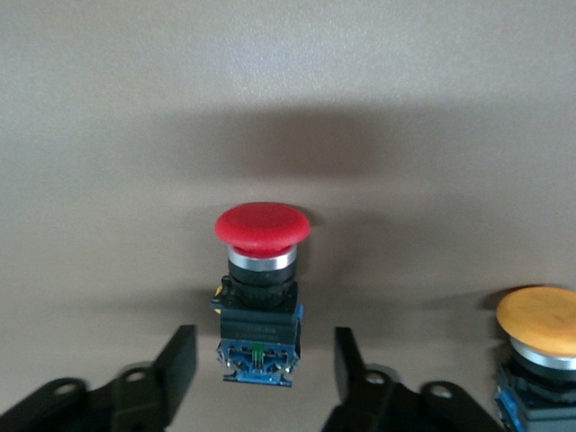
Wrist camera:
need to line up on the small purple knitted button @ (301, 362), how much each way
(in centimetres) This photo doesn't show any small purple knitted button.
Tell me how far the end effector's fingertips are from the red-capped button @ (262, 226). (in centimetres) Straight-line range from the fingertips to the red-capped button @ (262, 226): 6.0 cm.
